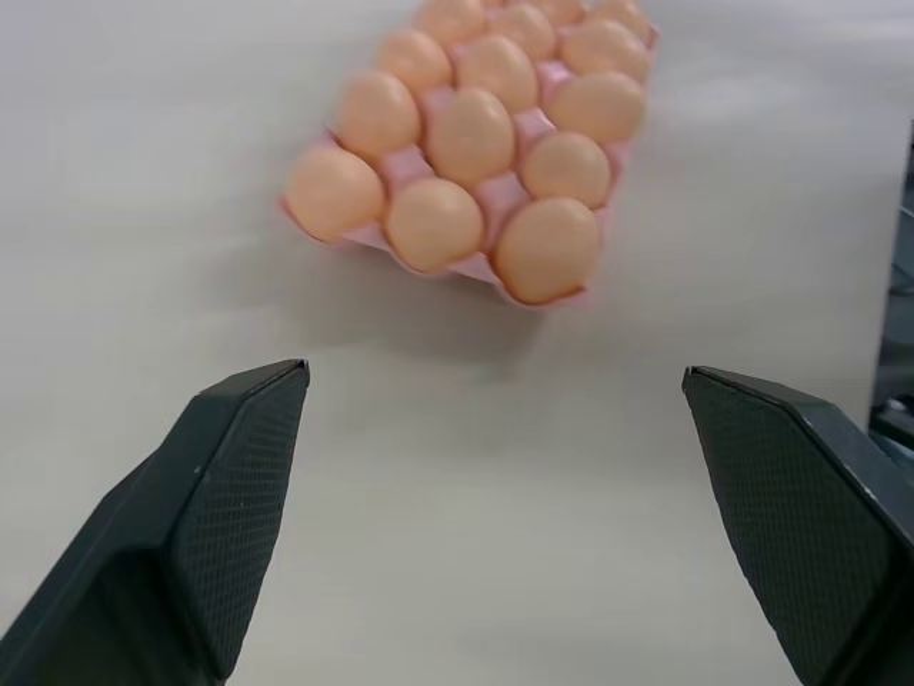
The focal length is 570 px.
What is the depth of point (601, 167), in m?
0.24
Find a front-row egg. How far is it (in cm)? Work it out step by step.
Pixel: (334, 193)
Opposite edges: (299, 160), (363, 224)
Apparent size = sqrt((363 - 299)**2 + (224 - 160)**2) = 91 px
Real size ~ 3.5 cm
Depth = focal length * real size / apparent size = 570 * 3.5 / 91 = 21.9 cm
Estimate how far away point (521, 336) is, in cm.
22.5
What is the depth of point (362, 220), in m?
0.23
